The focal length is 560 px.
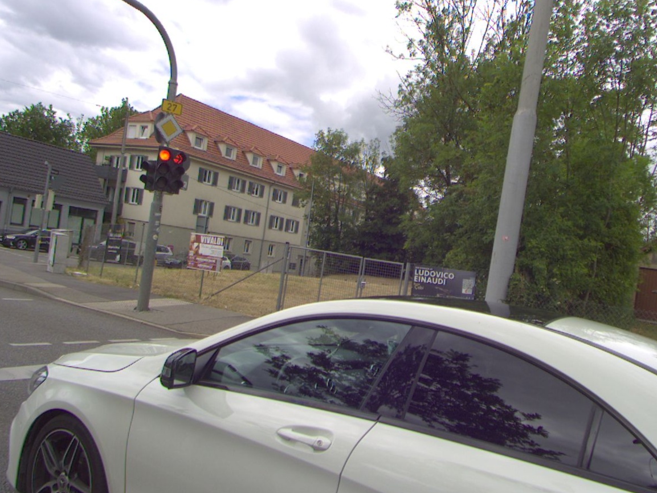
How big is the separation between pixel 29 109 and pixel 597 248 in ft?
172

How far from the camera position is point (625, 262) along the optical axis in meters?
13.3

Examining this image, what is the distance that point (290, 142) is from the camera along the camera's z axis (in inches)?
2752

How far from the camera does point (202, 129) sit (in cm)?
5381

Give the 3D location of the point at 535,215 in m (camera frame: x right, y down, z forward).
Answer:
(4.08, -0.59, 10.77)

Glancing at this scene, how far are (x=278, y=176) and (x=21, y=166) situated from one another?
1034 inches

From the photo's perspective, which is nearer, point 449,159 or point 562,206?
point 562,206

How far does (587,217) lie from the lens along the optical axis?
11.2 meters

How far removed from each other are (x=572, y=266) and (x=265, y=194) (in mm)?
51779

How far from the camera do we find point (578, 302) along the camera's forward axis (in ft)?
40.3

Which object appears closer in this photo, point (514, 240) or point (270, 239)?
point (514, 240)

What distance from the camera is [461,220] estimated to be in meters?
11.2

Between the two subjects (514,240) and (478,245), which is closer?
(514,240)

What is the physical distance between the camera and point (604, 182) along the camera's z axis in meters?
11.4

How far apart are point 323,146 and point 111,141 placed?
21923mm

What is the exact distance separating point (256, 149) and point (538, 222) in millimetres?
52039

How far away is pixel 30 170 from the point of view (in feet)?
139

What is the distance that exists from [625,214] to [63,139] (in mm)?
50868

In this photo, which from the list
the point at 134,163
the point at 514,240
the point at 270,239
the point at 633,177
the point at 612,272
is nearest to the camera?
the point at 514,240

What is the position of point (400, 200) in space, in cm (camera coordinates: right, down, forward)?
(604, -365, 4649)

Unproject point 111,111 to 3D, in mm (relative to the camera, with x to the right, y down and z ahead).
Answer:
(-23648, -14250, 64525)

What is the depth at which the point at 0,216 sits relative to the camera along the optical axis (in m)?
39.8

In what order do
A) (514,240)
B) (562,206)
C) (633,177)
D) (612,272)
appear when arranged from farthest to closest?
(633,177)
(612,272)
(562,206)
(514,240)
